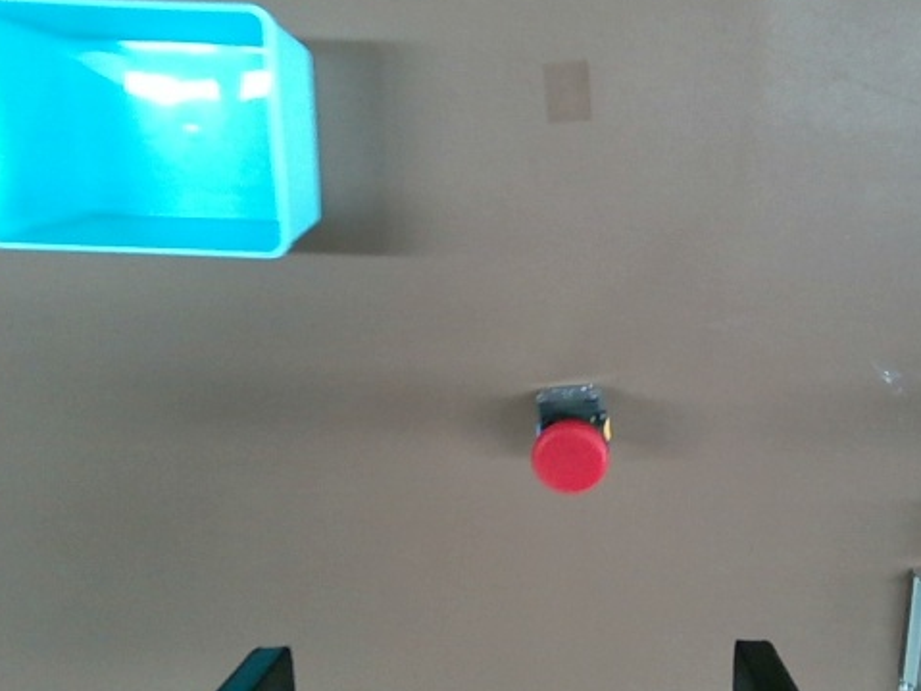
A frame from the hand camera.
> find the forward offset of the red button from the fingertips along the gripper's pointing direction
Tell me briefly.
Roughly 21.6cm.
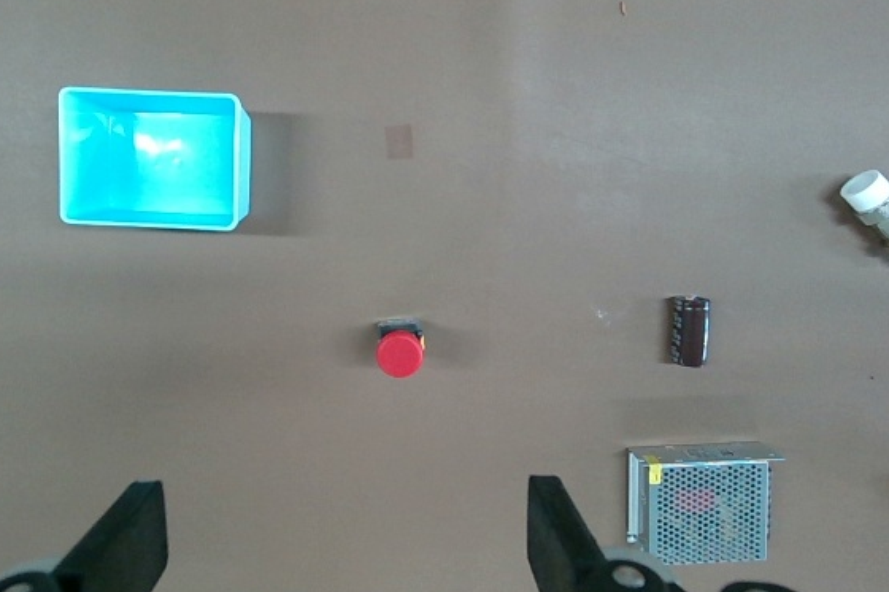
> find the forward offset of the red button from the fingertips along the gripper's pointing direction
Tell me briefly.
Roughly 34.2cm.
